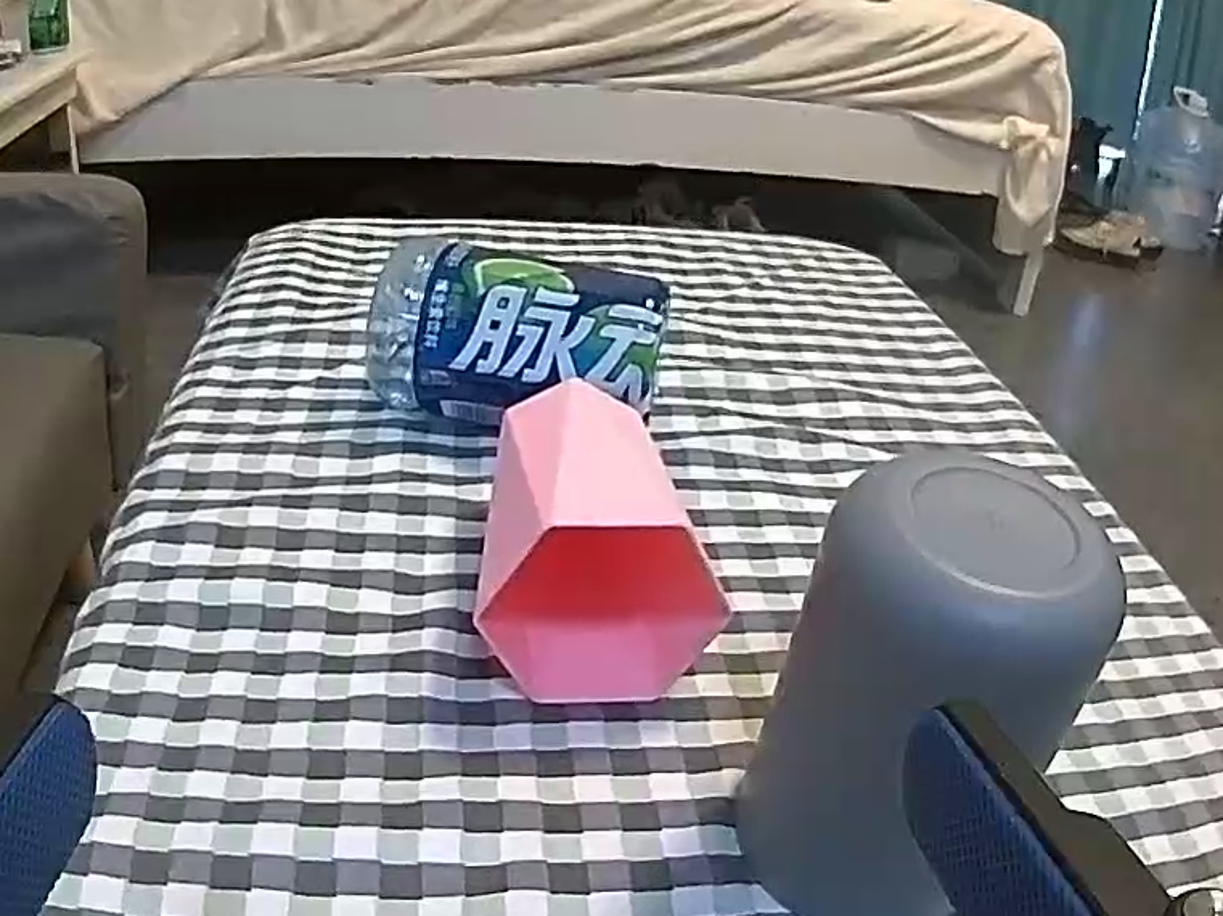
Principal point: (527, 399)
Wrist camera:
Q: Using the camera axes x right, y down, z forward, what are the x, y, z coordinates of the pink hexagonal cup in metres?
A: (0.027, 0.045, 0.255)
Q: Can you work out the 3D position of the blue bottle pack relative to the camera? Please use x right, y down, z forward and give the numbers in metres.
A: (-0.008, -0.035, 0.365)
